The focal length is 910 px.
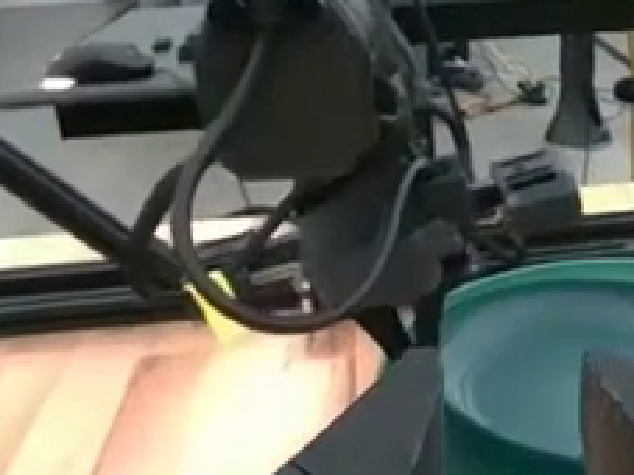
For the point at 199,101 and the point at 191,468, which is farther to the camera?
the point at 191,468

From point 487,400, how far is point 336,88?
21.4 cm

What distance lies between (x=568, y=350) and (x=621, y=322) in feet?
0.119

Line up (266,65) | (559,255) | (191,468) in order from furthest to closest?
(559,255), (191,468), (266,65)

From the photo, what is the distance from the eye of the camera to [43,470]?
494 millimetres

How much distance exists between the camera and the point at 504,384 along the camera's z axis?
1.502 feet

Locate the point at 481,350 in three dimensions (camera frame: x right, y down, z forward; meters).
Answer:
(0.088, 0.060, 0.474)

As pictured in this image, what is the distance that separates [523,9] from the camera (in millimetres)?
999

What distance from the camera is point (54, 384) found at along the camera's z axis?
57.4cm

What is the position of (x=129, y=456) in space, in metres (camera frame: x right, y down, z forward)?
(-0.096, 0.115, 0.493)

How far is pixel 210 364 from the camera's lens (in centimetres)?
57.1

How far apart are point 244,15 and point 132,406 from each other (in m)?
0.311

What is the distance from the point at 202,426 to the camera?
20.14 inches

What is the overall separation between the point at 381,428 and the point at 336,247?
0.260m

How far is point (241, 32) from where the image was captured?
0.960ft

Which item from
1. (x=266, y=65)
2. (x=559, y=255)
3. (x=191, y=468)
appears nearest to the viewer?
(x=266, y=65)

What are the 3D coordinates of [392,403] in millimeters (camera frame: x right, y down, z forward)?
(8, 17, 90)

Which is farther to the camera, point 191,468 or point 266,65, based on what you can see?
point 191,468

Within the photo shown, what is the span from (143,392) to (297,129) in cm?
29.4

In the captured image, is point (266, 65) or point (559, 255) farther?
point (559, 255)

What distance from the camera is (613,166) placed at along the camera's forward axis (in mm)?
2966

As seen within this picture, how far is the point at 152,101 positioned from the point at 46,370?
505 mm

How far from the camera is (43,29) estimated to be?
521.6 centimetres
